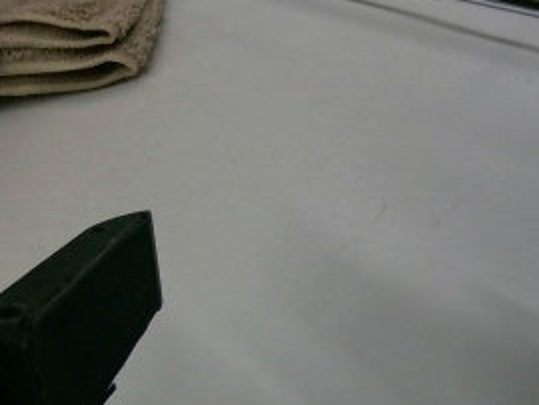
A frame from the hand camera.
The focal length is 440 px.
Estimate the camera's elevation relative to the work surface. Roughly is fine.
Approximately 0.13 m

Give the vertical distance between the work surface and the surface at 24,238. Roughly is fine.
Approximately 0.00 m

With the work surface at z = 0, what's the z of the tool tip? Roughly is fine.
Approximately 0.03 m

